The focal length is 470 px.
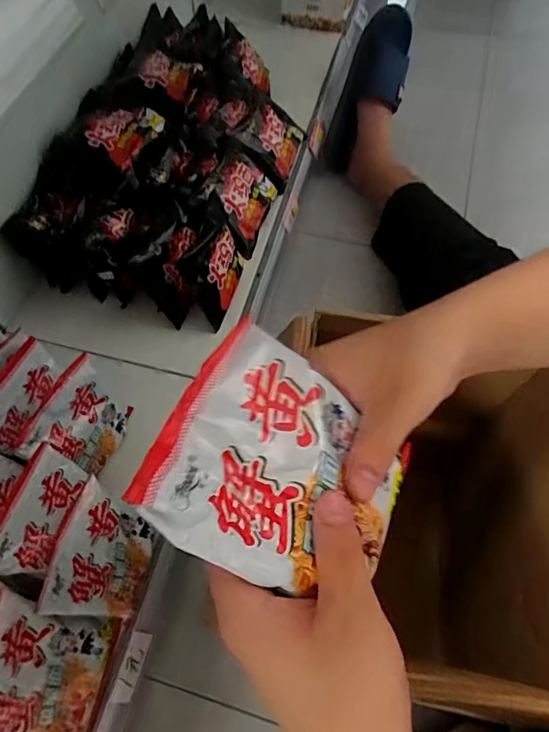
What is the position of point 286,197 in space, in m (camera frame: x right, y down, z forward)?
(0.018, -0.290, 0.824)

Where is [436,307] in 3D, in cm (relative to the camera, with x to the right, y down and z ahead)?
(10.0, -3.6, 29.9)

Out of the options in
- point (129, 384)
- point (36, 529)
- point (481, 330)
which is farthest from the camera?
point (129, 384)

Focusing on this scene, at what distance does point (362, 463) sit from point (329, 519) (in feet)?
0.126

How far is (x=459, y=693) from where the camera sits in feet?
0.964

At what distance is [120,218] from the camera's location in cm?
67.7

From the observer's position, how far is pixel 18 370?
1.782ft

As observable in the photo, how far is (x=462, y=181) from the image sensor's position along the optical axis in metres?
1.257

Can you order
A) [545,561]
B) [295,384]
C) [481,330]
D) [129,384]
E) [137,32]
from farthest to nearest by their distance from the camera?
1. [137,32]
2. [129,384]
3. [545,561]
4. [481,330]
5. [295,384]

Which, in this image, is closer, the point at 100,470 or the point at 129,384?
the point at 100,470

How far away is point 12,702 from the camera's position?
1.367ft

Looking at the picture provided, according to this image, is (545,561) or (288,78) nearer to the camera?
(545,561)

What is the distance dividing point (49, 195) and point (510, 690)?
72.0 centimetres

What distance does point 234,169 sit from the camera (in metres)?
0.722

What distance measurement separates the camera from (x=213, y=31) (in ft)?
2.787

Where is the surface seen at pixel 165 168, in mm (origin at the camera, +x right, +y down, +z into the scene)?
(-163, -292, 702)

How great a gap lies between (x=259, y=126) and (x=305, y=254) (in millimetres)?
252

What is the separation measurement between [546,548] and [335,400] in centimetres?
28.2

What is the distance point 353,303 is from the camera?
988 millimetres

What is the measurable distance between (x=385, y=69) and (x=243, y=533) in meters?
0.920

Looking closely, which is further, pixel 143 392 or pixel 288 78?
pixel 288 78

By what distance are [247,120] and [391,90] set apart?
0.327 metres

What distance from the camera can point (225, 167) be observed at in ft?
2.331
